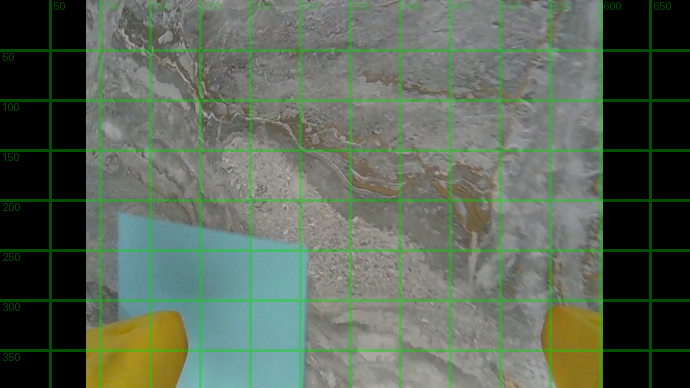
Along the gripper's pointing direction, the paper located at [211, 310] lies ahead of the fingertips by 12 centimetres.
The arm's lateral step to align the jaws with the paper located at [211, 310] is 10 centimetres to the left.
